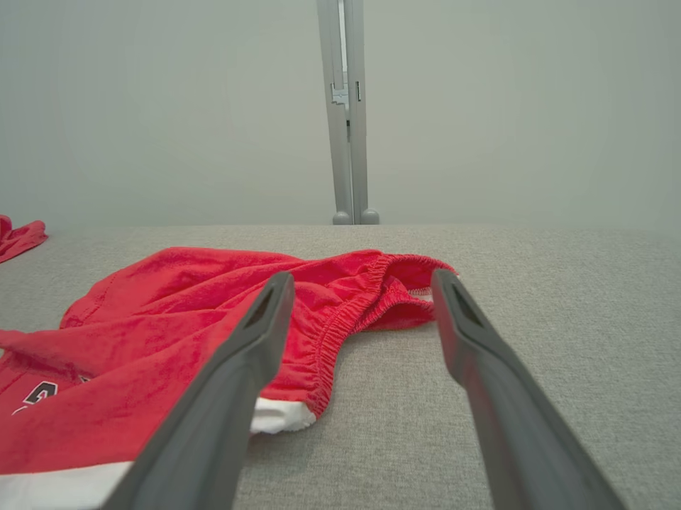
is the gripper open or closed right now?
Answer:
the gripper is open.
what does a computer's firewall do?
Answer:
it filters network traffic to block unwanted connections.
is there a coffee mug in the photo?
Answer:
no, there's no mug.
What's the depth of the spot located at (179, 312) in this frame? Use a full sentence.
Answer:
The camera is separated from the spot located at (179, 312) by 25.3 centimeters.
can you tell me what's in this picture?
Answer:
a robot gripper is over a grey surface with a red and white piece of clothing on it, a bit more red fabric at the left edge, and a pale wall with metal posts behind.
